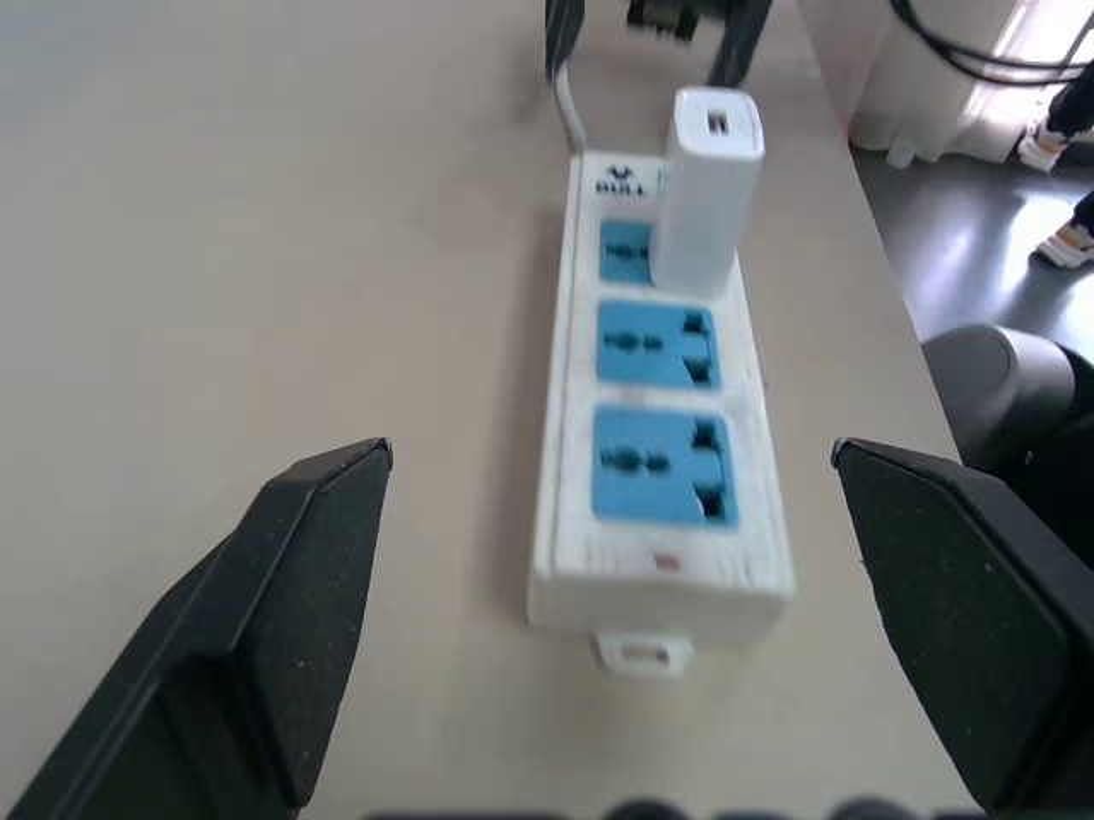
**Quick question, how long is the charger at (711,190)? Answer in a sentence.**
The length of the charger at (711,190) is about 5.5 cm.

